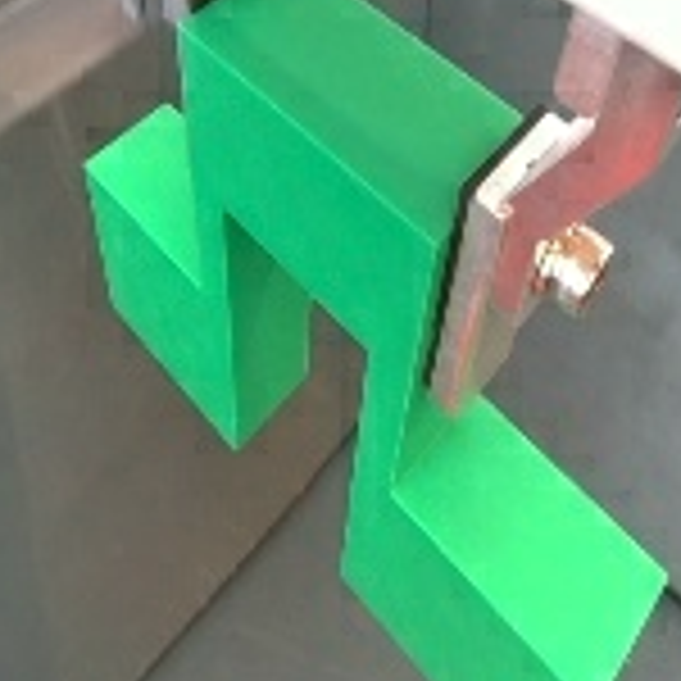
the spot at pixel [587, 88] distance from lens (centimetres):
10.1
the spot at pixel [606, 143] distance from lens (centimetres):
10.2
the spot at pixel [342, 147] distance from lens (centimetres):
13.1
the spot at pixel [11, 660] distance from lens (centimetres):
31.3
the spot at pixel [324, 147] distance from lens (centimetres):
13.1
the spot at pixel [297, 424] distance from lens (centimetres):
40.8
